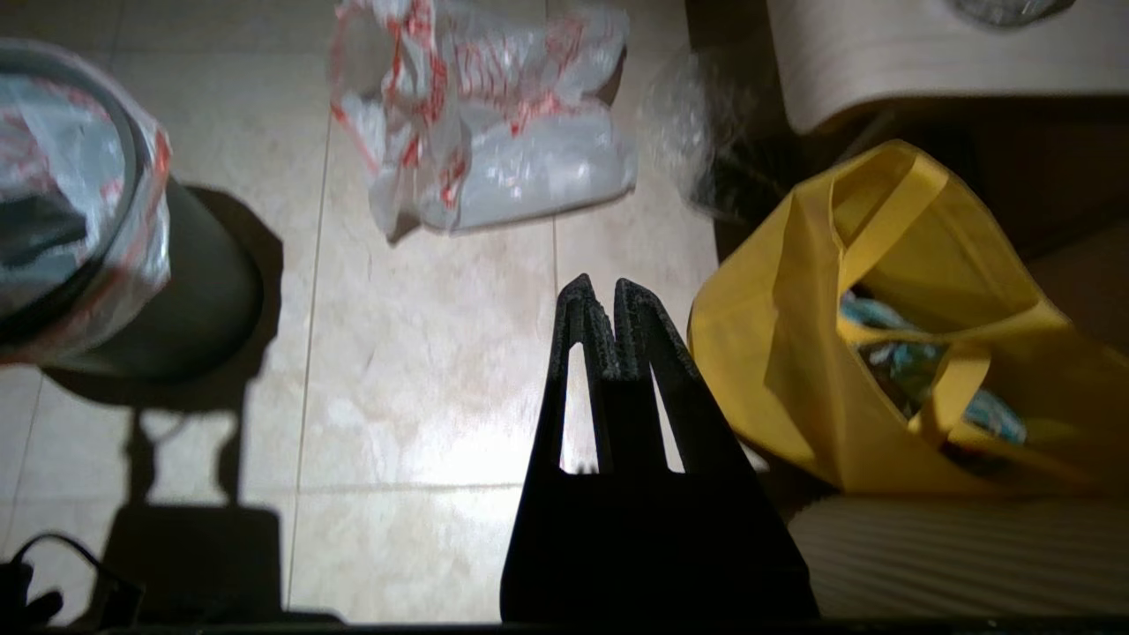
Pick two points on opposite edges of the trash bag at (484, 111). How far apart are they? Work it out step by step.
Real size ≈ 33.9 cm
Edges: (339, 120), (603, 104)
Size in pixels = √((603 - 339)² + (120 - 104)²) = 264 px
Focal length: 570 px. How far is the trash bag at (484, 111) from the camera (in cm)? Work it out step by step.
Depth = focal length × real size / size in pixels = 570 × 33.9 / 264 = 73.2 cm
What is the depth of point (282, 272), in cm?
71.6
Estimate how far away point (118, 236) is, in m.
0.423
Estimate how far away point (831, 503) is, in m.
0.536
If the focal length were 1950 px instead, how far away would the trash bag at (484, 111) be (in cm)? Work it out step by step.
Depth = focal length × real size / size in pixels = 1950 × 33.9 / 264 = 250.4 cm
